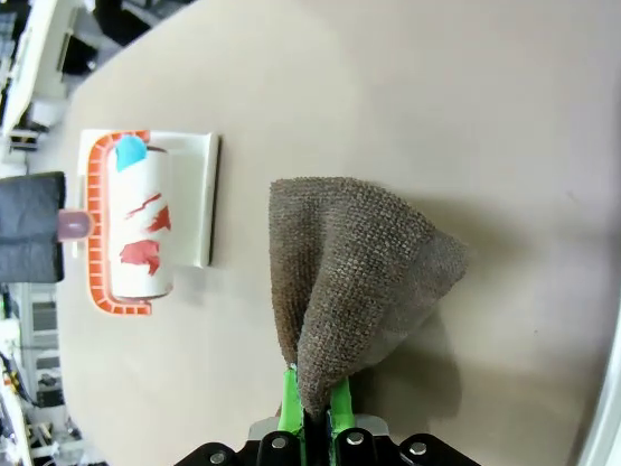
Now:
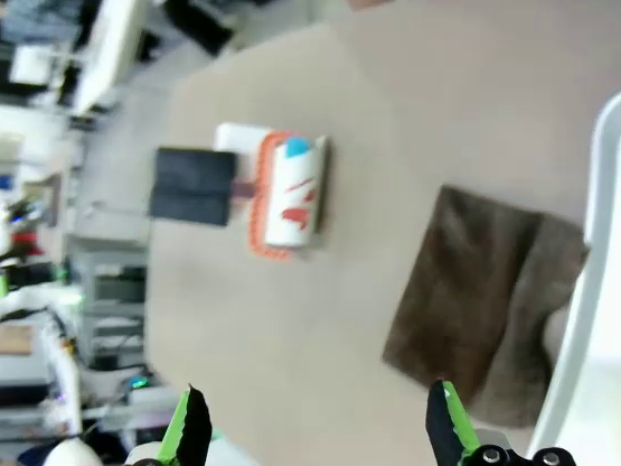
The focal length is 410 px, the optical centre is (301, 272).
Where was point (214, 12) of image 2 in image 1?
[146, 17]
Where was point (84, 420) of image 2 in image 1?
[35, 460]
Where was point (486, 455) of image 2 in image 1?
on the gripper
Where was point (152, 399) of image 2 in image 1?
hidden
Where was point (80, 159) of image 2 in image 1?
hidden
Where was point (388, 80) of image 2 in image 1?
[295, 42]
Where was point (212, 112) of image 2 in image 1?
[102, 118]
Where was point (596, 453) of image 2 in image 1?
out of view
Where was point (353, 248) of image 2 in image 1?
[255, 288]
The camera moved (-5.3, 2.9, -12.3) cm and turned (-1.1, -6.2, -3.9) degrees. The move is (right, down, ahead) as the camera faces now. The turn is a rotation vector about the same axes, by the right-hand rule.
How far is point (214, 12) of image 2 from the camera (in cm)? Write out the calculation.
Match in image 1: (146, 17)
Lens distortion: too large to triangulate
Depth ~ 223.2 cm
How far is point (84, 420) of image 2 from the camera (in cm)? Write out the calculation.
Match in image 1: (35, 460)
Lens distortion: too large to triangulate
Depth ~ 191.8 cm
